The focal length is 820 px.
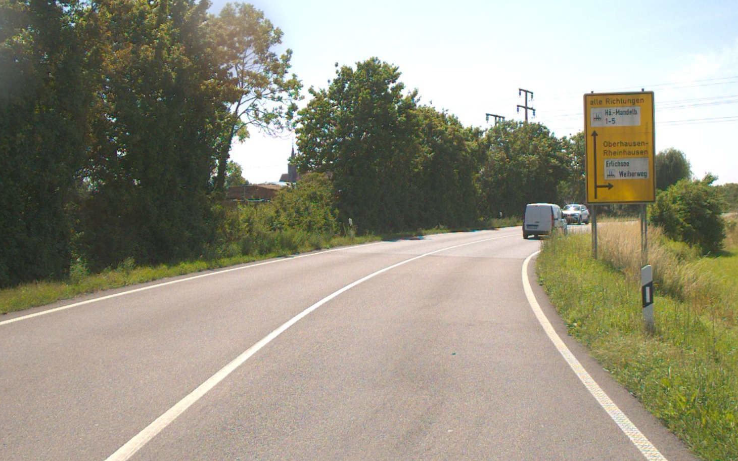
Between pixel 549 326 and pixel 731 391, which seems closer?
pixel 731 391

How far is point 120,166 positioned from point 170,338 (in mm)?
12060

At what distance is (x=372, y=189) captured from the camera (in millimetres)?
43430

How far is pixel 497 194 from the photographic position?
64.1 meters

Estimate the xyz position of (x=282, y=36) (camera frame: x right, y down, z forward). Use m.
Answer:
(-3.03, -6.48, 28.47)

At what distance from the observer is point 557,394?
7.01 m

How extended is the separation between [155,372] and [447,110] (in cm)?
4804

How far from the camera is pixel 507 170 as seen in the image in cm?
6848

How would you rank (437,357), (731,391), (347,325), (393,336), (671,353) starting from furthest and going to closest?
1. (347,325)
2. (393,336)
3. (437,357)
4. (671,353)
5. (731,391)

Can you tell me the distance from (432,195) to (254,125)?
78.0 feet

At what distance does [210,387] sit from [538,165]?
66.8m

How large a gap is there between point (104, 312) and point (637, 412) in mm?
7784

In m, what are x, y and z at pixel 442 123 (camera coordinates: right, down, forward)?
(4.69, -6.60, 52.29)

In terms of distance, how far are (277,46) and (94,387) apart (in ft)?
74.9

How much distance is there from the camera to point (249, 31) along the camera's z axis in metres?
27.7

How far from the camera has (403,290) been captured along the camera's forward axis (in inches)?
622

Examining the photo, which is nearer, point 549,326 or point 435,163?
point 549,326

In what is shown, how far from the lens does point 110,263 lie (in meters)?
19.4

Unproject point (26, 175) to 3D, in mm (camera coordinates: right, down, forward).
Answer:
(-6612, -1020, 15844)

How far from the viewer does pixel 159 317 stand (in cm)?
1128

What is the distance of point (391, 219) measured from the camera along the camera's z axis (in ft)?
149

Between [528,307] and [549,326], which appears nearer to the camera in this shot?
[549,326]

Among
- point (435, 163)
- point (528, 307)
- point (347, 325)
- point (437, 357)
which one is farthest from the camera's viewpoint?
point (435, 163)
